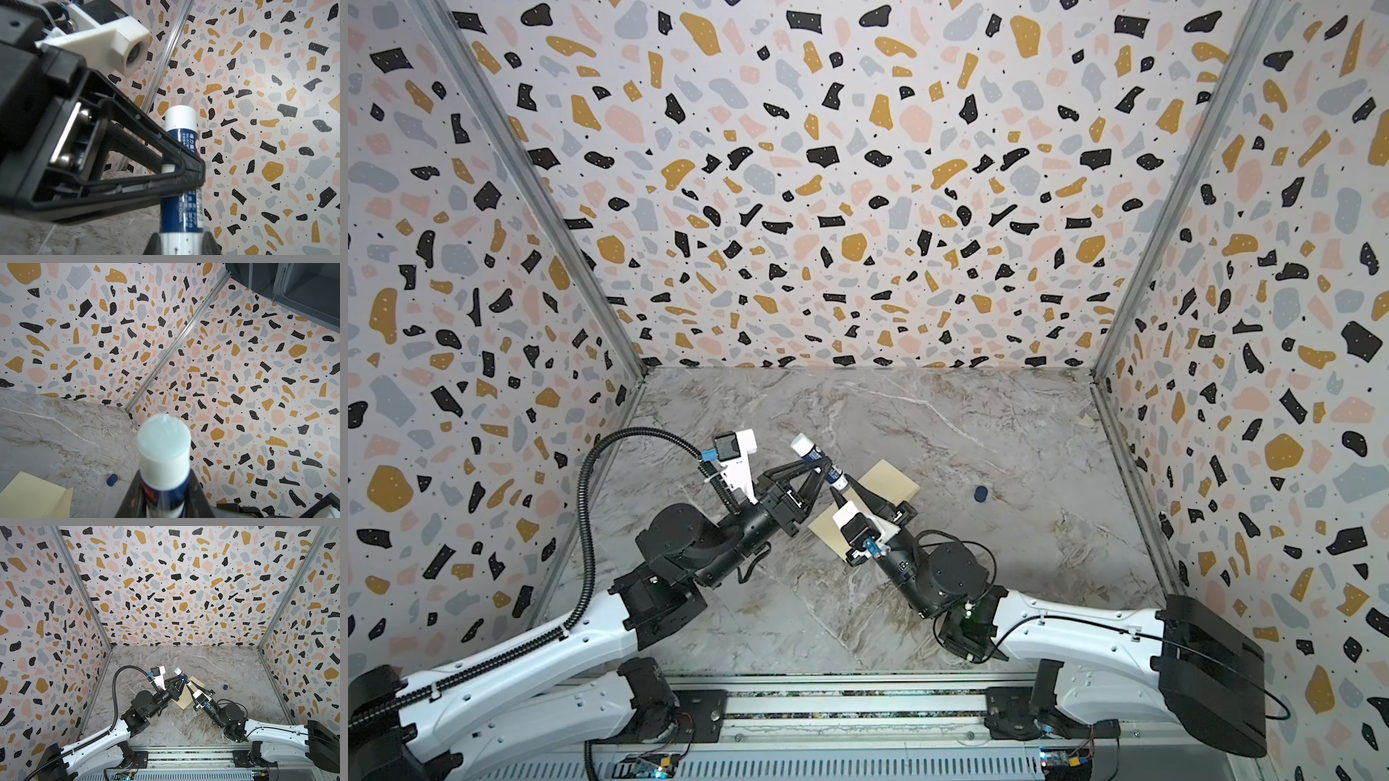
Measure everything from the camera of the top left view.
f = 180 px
Operator: Is the gripper's aim off the glue stick at 181,213 by no more than 30 mm? True or false?
Robot: True
Operator: What's the along-axis gap between the gripper tips and the glue stick at 181,213?
Robot: 8 mm
